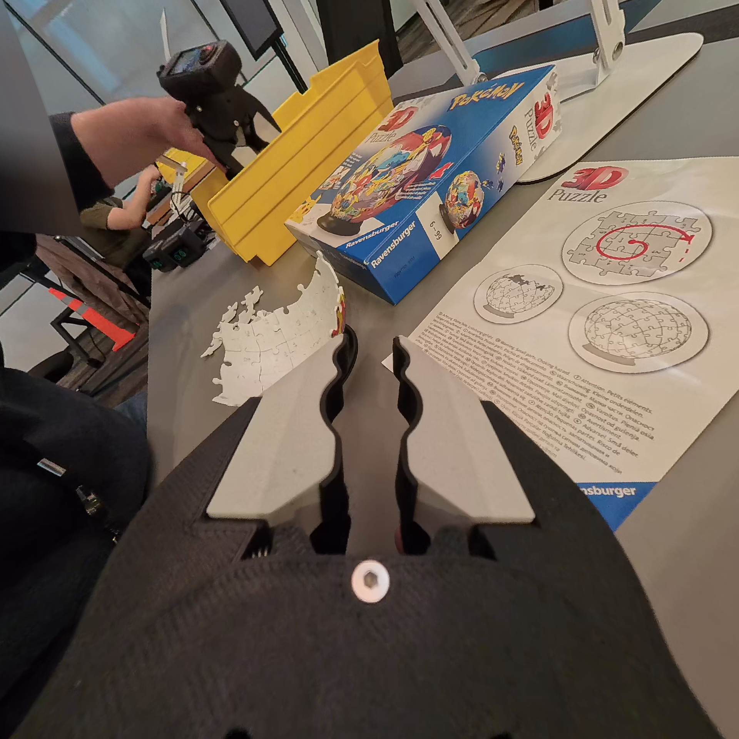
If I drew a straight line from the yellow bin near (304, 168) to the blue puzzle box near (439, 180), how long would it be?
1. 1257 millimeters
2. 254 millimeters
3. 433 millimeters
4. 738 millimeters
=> 2
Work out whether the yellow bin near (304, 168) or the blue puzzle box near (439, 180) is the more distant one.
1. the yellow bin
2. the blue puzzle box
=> 1
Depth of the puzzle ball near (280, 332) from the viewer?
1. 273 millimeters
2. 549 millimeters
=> 1
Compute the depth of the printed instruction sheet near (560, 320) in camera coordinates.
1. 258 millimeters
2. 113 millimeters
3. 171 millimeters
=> 3
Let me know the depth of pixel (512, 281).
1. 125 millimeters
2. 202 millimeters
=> 2
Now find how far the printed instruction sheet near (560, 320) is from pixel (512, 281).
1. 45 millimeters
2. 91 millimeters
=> 1
